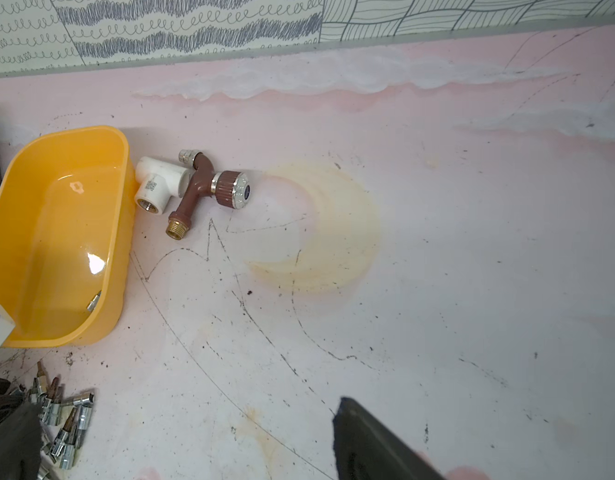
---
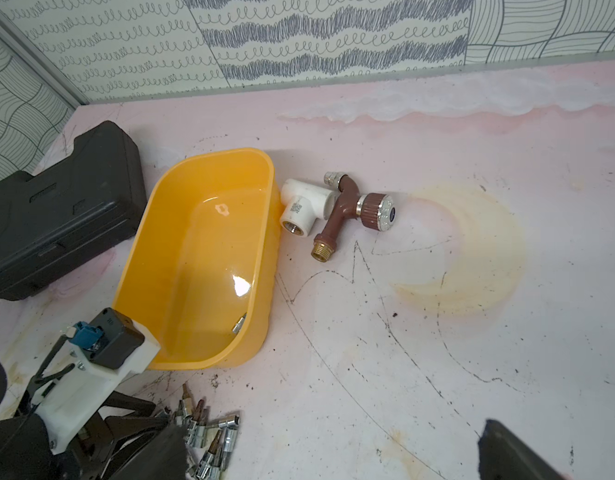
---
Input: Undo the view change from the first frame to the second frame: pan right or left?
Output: right
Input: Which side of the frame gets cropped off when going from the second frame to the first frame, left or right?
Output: left
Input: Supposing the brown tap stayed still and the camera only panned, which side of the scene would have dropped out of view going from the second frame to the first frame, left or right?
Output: left
